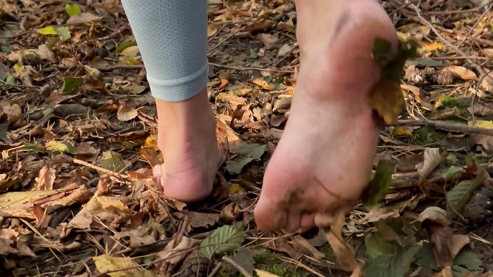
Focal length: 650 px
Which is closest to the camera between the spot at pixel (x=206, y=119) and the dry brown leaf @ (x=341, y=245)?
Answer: The dry brown leaf @ (x=341, y=245).
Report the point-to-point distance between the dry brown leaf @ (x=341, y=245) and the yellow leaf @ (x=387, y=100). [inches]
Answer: 6.1 inches.
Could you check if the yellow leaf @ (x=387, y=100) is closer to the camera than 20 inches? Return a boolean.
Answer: False
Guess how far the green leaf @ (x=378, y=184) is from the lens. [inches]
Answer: 25.8 inches.
